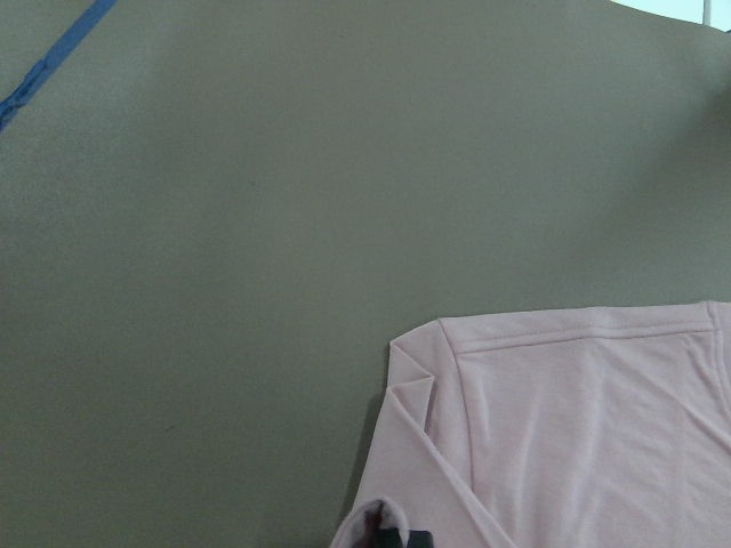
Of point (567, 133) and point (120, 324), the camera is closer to point (120, 324).
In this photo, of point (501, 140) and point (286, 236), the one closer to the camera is point (286, 236).
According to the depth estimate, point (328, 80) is 277 millimeters from the camera.
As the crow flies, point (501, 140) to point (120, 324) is 201 millimeters.
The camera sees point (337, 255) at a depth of 233 millimeters.
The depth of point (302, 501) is 189 millimeters.
